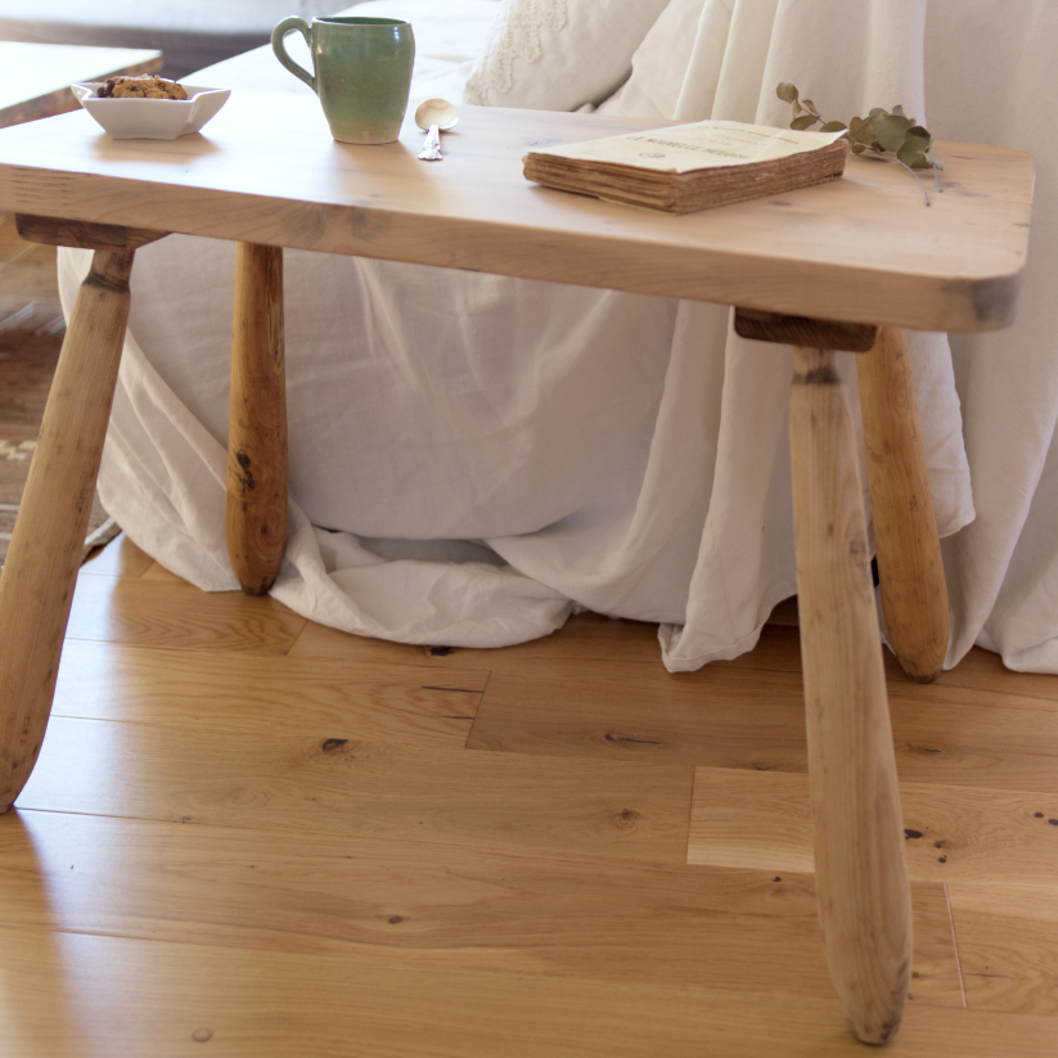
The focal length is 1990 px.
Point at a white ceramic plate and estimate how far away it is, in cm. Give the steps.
Pixel: (152, 113)
Endpoints: (80, 106), (220, 108)
Size in the image = √((220 - 80)² + (108 - 106)²) = 140 px
True size ≈ 10.4 cm
Distance = focal length × true size / size in the image = 1990 × 10.4 / 140 = 147.8 cm
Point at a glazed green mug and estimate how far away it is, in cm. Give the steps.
Pixel: (355, 72)
Endpoints: (300, 18), (403, 127)
Size in the image = √((403 - 300)² + (127 - 18)²) = 150 px
True size ≈ 11.3 cm
Distance = focal length × true size / size in the image = 1990 × 11.3 / 150 = 149.9 cm
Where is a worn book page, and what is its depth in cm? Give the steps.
Pixel: (694, 147)
Endpoints: (535, 153), (843, 134)
Size in the image = √((843 - 535)² + (153 - 134)²) = 309 px
True size ≈ 21.8 cm
Distance = focal length × true size / size in the image = 1990 × 21.8 / 309 = 140.4 cm
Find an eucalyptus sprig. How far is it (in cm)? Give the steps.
Pixel: (872, 134)
Endpoints: (778, 95), (941, 162)
Size in the image = √((941 - 778)² + (162 - 95)²) = 176 px
True size ≈ 13.1 cm
Distance = focal length × true size / size in the image = 1990 × 13.1 / 176 = 148.1 cm
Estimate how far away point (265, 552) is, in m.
1.91
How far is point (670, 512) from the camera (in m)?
1.82
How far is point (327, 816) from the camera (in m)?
1.60
